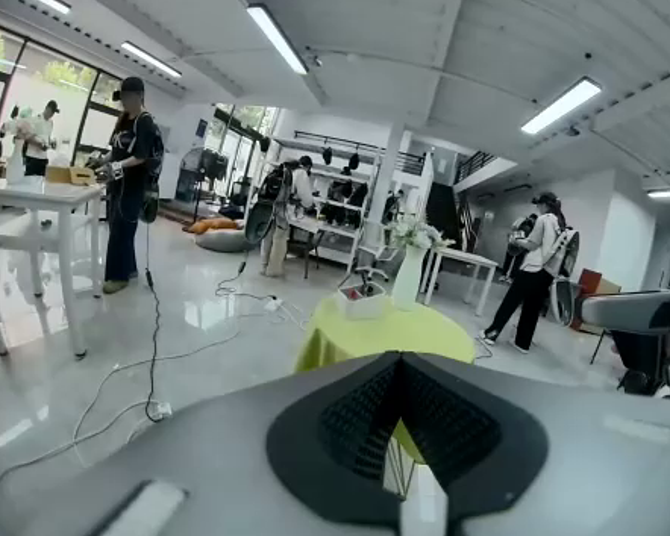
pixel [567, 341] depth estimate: 1.93 m
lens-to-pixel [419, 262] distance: 0.75 m
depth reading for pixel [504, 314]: 1.81 m
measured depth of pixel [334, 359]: 0.53 m
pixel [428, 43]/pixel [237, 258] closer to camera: Pixel [428, 43]
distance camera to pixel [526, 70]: 1.24 m
